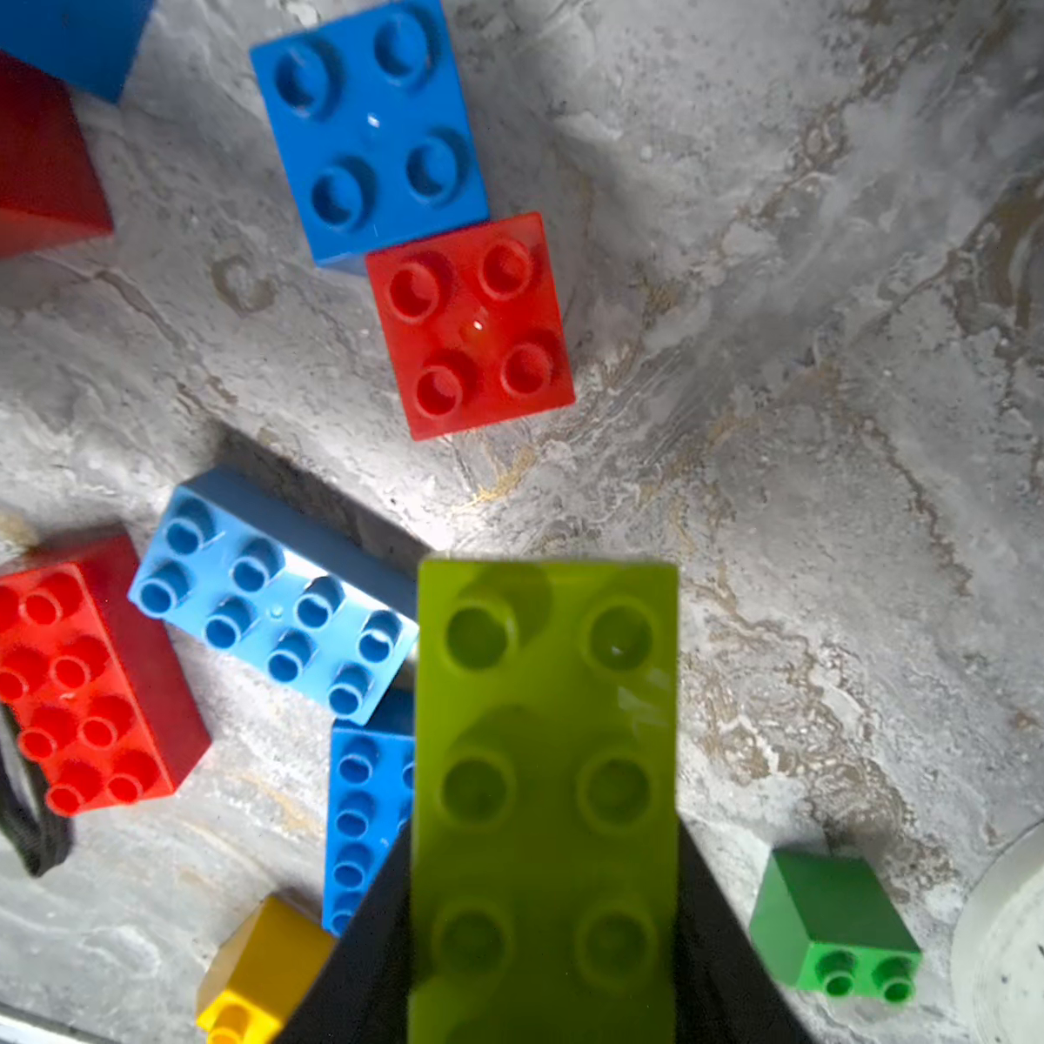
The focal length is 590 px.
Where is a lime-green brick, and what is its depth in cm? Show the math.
Location: (549, 643)
Edge pixels: (415, 801), (675, 806)
Apparent span = sqrt((675 - 415)^2 + (806 - 801)^2) = 260 px
Actual span ≈ 3.1 cm
Depth = focal length * actual span / apparent span = 590 * 3.1 / 260 = 7.0 cm
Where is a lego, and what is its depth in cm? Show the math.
Location: (358, 81)
Edge pixels: (282, 164), (466, 109)
Apparent span = sqrt((466 - 282)^2 + (164 - 109)^2) = 192 px
Actual span ≈ 3.2 cm
Depth = focal length * actual span / apparent span = 590 * 3.2 / 192 = 9.8 cm
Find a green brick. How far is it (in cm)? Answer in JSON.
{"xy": [827, 929], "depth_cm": 16.3}
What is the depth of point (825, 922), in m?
0.164
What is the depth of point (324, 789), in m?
0.178
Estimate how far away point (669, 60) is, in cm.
12.6
